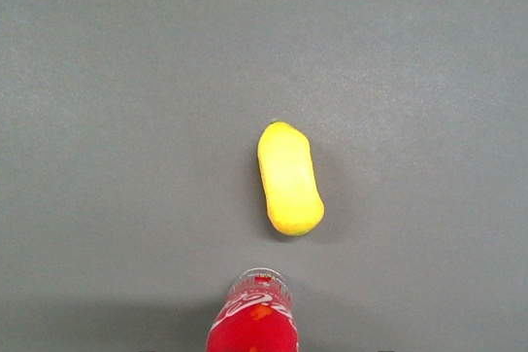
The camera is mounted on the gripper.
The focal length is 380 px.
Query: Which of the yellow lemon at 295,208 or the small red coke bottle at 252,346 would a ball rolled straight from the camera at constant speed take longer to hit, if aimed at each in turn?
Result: the yellow lemon
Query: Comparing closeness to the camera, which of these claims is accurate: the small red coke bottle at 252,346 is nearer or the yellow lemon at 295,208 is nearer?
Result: the small red coke bottle is nearer
